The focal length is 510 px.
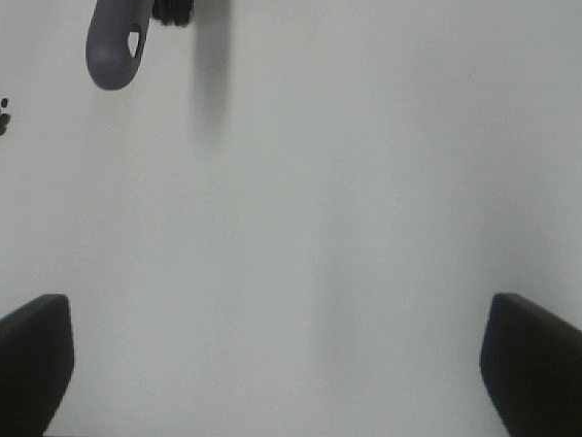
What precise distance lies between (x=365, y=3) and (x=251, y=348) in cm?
30.6

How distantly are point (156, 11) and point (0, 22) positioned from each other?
0.450ft

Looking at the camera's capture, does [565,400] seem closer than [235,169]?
Yes

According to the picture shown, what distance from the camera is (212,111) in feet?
1.386

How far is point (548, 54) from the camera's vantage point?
1.440ft

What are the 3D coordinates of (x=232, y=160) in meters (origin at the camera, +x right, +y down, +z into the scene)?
(-0.047, -0.047, 0.413)

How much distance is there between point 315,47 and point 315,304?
0.710ft

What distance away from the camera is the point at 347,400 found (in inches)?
14.73

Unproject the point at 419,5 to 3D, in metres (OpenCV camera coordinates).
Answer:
(0.112, -0.186, 0.449)

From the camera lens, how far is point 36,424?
0.104 meters

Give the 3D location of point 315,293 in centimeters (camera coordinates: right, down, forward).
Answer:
(1.8, 5.6, 39.0)

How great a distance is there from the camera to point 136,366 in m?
0.377

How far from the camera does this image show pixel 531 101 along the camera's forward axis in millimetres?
428

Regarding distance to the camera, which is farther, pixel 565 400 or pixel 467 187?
pixel 467 187

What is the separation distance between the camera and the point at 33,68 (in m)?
0.430

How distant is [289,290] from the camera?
390 mm

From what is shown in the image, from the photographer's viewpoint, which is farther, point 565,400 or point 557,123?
point 557,123

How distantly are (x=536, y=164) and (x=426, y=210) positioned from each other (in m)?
0.096

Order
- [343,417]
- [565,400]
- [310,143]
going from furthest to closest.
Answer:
[310,143] → [343,417] → [565,400]

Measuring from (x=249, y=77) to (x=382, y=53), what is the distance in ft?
0.378

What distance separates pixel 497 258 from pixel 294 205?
6.24 inches

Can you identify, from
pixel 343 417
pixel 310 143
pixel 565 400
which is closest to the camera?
pixel 565 400

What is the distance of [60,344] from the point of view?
0.112 meters
